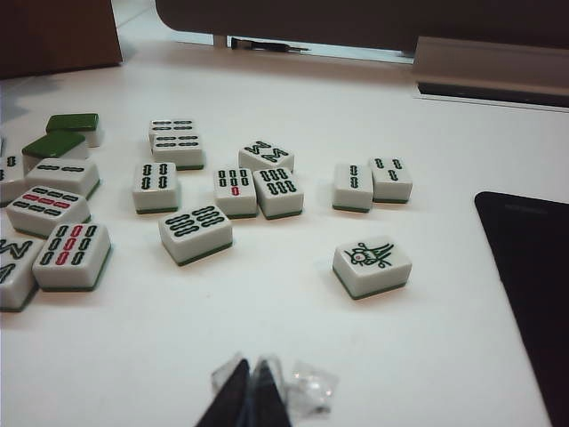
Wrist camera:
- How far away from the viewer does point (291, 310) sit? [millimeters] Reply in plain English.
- The range from the camera to point (291, 310) is 259 millimeters.
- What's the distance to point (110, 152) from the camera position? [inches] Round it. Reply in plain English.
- The distance from the camera to point (110, 152) is 16 inches.
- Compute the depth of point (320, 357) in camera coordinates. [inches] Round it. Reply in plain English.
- Along the camera's viewing axis, point (320, 357) is 9 inches out.
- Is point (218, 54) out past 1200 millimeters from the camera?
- no
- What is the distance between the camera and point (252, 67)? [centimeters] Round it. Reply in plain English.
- Looking through the camera, point (252, 67) is about 63 centimeters away.
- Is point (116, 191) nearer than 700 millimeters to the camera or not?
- yes
